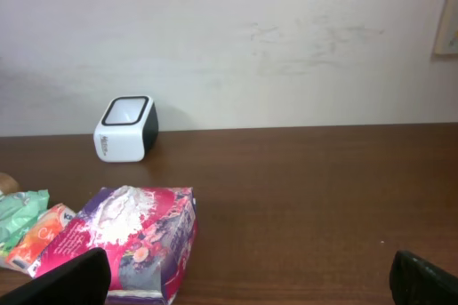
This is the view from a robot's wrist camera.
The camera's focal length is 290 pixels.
<question>In a selfie-style mirrored version of this photo, is the orange pack at (x=58, y=216) on the left side?
A) no
B) yes</question>
<answer>A)</answer>
<question>When laying out callouts, which side of the orange pack at (x=58, y=216), right or left, is farther from the gripper?
A) right
B) left</question>
<answer>B)</answer>
